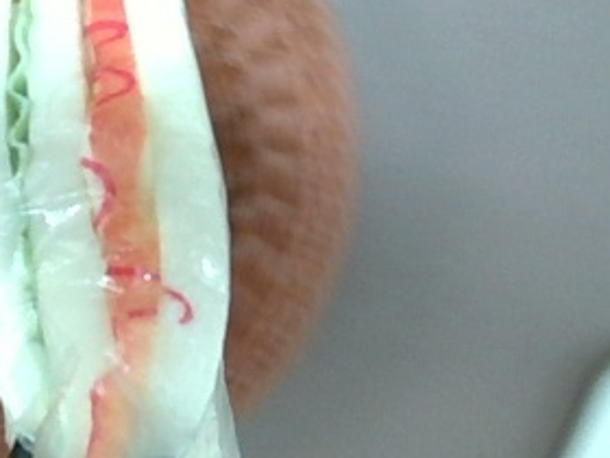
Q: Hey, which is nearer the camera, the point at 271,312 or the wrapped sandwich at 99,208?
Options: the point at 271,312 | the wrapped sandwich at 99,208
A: the wrapped sandwich at 99,208
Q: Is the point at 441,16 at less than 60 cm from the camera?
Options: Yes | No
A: Yes
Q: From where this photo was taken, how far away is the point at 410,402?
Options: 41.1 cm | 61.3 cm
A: 41.1 cm
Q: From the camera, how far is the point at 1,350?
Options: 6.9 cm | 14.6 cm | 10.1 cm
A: 14.6 cm
